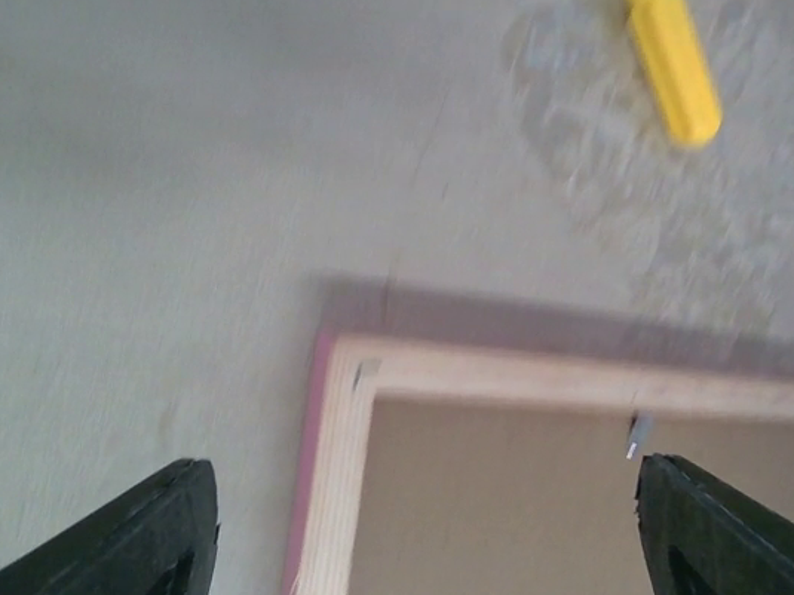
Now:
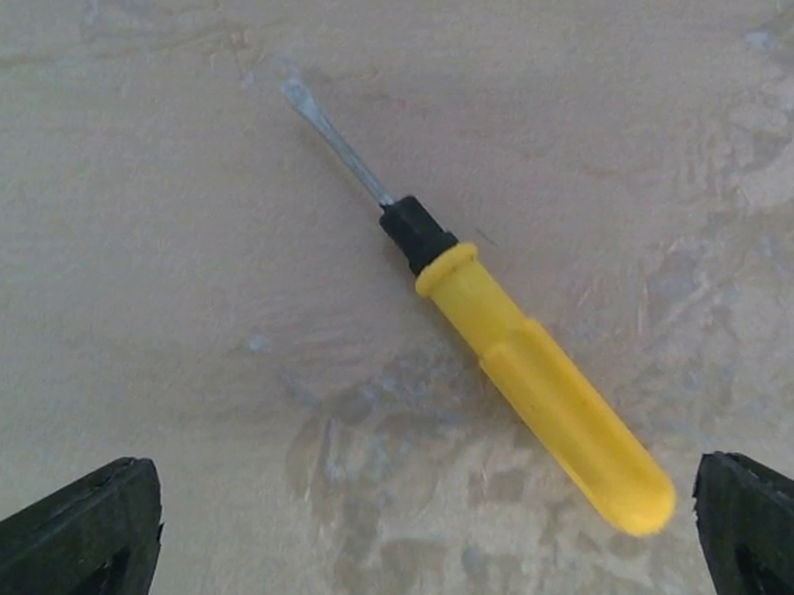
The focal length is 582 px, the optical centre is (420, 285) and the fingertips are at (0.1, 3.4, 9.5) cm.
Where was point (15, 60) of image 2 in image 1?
out of view
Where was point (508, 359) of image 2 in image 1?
[650, 18]
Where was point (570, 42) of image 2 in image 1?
out of view
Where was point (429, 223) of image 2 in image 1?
out of view
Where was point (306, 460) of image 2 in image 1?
[514, 45]
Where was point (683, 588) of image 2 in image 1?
[695, 187]
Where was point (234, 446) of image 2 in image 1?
[471, 18]
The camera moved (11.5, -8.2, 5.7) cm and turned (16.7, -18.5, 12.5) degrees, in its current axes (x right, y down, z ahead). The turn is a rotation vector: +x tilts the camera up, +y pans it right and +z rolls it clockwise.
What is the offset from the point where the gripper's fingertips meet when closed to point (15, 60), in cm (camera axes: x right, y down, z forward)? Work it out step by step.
Match in image 1: out of view, so can't triangulate
Estimated depth ≈ 17.5 cm
Right of the camera ≈ -12.4 cm
Down from the camera ≈ -6.9 cm
From the fingertips = (right, down, depth) - fingertips = (-12.4, -6.9, 17.5) - (0.1, 3.4, 9.5) = (-12.5, -10.3, 8.0) cm
Would closing now pinch that exact spot? no
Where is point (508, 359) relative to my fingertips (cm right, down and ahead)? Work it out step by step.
Match in image 1: (650, 18)
Lens distortion: small
Without the rotation = (650, 18) rotated by (-16.7, 18.5, -12.5) degrees = (811, 109)
Parallax in x = 811 - 508 = 303 px
Pixels from centre = 811 - 420 = 391 px
Depth = (focal length × move right - pixels from centre × move ahead) / parallax = (582 × 11.5 - 391 × 5.7) / 303 = (6693 - 2228.7) / 303 = 4464.3 / 303 = 14.7 cm
Right of the camera = (x - centre x) × depth / focal length = (508 - 420) × 14.7 / 582 = 2.2 cm
Down from the camera = (y - centre y) × depth / focal length = (359 - 285) × 14.7 / 582 = 1.9 cm
From the fingertips = (right, down, depth) - fingertips = (2.2, 1.9, 14.7) - (0.1, 3.4, 9.5) = (2.1, -1.5, 5.2) cm
Would closing now pinch that exact spot? no
